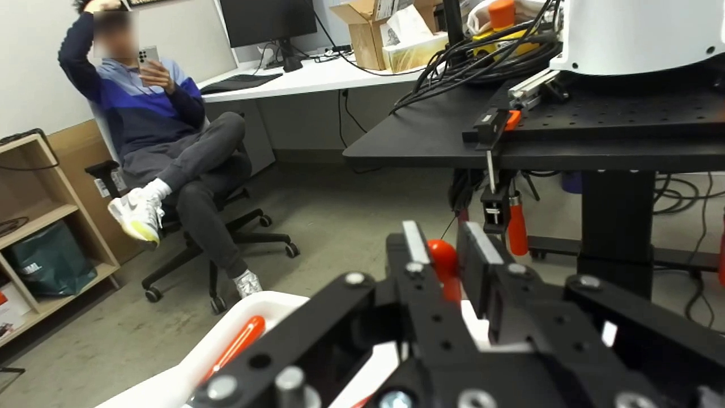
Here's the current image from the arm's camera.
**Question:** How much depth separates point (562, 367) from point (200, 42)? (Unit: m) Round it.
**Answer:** 2.3m.

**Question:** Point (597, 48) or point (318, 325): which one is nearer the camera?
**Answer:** Point (318, 325).

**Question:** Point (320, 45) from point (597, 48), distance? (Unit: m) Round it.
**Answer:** 2.0m.

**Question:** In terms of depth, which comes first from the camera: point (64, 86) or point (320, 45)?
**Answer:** Point (64, 86).

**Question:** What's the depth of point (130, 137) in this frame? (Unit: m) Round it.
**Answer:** 1.6m.

